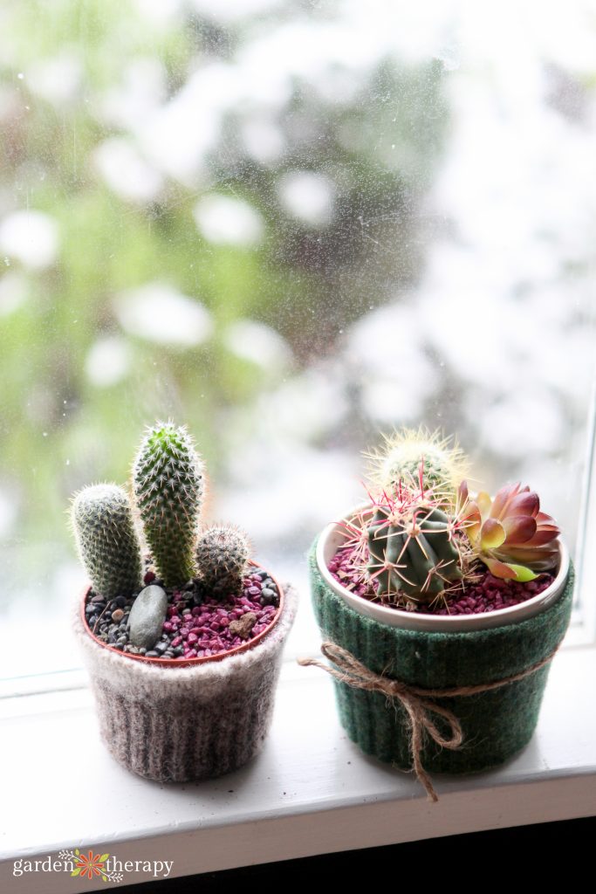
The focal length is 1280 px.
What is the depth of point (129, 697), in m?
0.53
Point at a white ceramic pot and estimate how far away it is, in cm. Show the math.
Pixel: (429, 620)
Endpoints: (324, 579), (547, 607)
Apparent span = √((547 - 324)² + (607 - 579)²) = 225 px
Physical span ≈ 8.9 cm
Depth = focal length × physical span / apparent span = 1280 × 8.9 / 225 = 50.6 cm
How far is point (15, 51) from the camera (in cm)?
52.0
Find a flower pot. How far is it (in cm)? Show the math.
Pixel: (441, 668)
Endpoints: (324, 637), (544, 687)
Apparent span = √((544 - 324)² + (687 - 637)²) = 226 px
Physical span ≈ 9.1 cm
Depth = focal length × physical span / apparent span = 1280 × 9.1 / 226 = 51.5 cm
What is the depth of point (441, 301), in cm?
59.2
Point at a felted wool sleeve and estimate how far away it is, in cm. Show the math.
Pixel: (186, 704)
Endpoints: (100, 718), (275, 688)
Apparent span = √((275 - 100)² + (718 - 688)²) = 178 px
Physical span ≈ 7.4 cm
Depth = focal length × physical span / apparent span = 1280 × 7.4 / 178 = 53.2 cm
